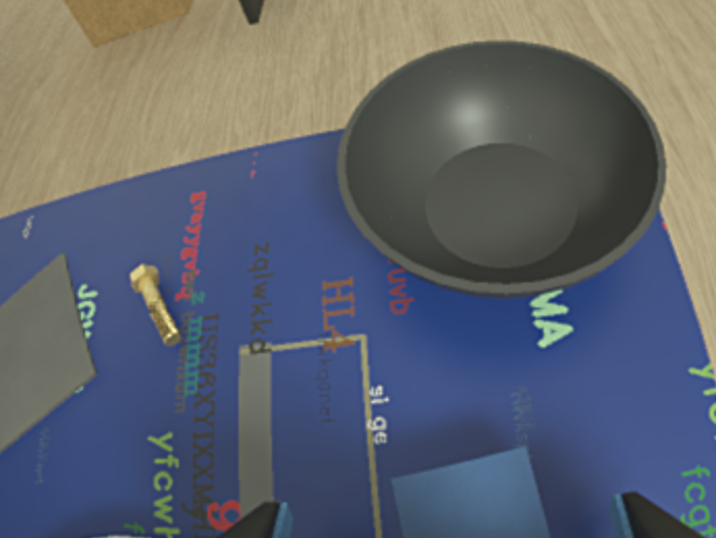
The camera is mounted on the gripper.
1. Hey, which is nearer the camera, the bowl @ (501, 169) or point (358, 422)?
Point (358, 422)
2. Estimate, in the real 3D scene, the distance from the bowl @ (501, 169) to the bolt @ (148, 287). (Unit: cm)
16.1 cm
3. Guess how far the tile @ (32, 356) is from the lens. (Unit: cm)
22.9 cm
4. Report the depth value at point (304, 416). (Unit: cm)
18.6 cm
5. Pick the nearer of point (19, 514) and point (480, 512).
Point (480, 512)
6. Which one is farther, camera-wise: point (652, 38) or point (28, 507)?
Point (652, 38)
